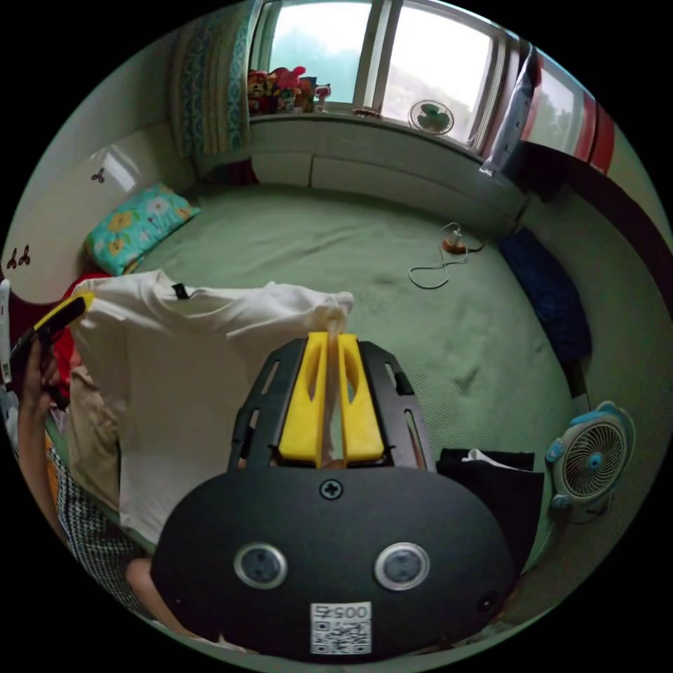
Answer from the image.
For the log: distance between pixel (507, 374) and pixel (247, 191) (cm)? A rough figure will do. 154
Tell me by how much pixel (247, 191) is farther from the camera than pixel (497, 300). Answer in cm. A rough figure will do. 27
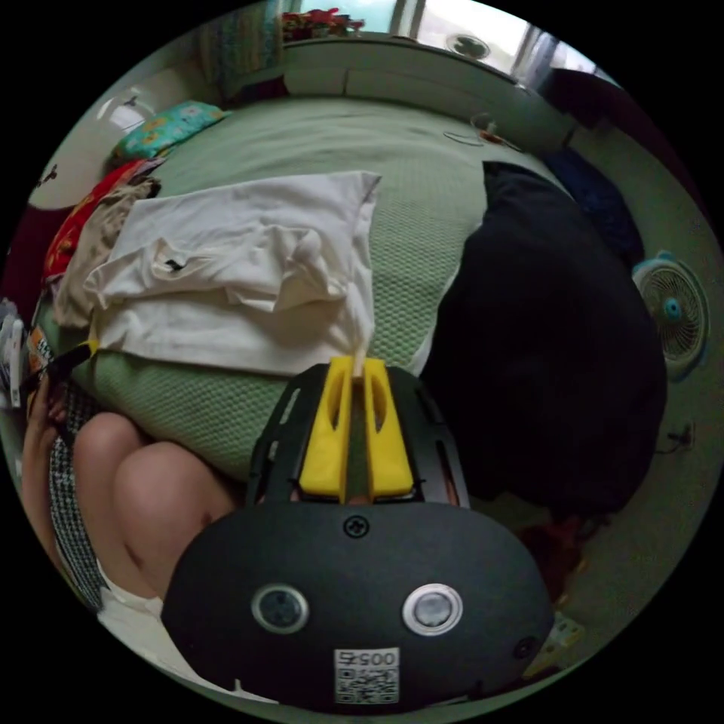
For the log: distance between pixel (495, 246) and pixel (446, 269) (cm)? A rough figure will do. 12
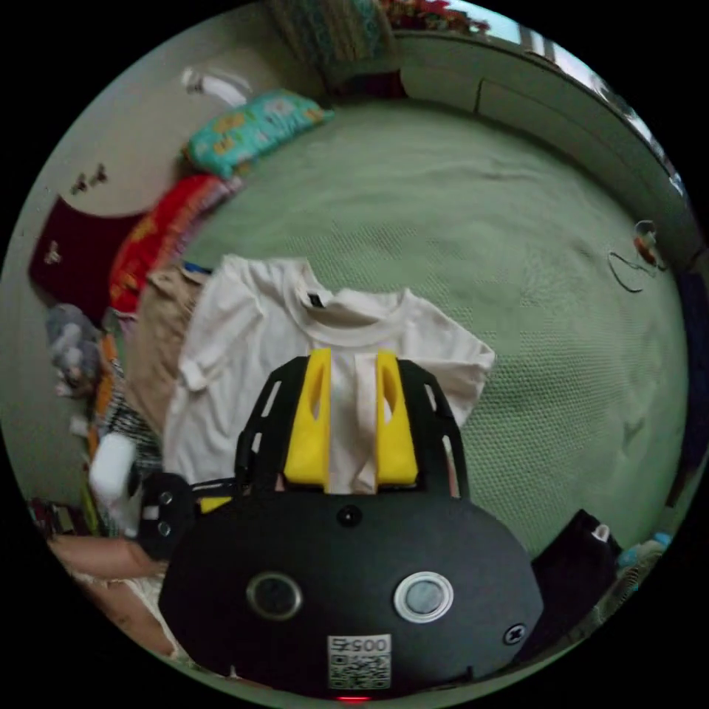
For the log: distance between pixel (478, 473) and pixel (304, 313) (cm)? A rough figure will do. 32
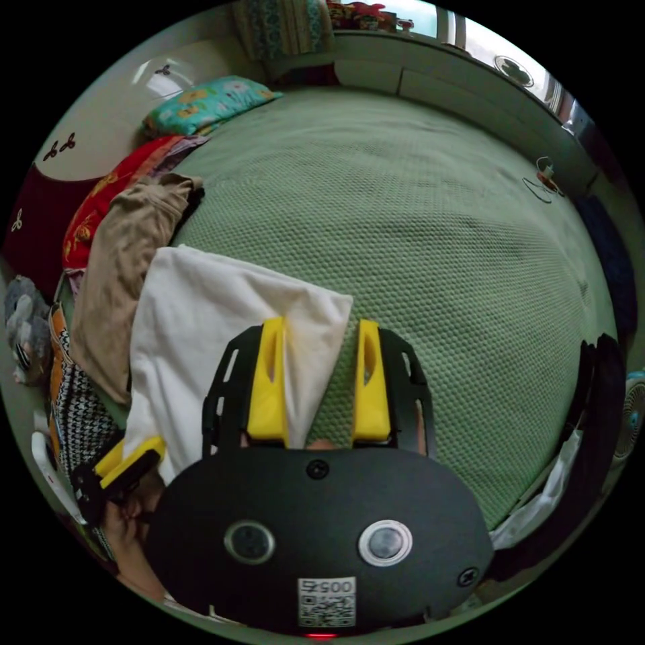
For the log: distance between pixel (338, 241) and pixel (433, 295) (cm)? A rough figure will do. 12
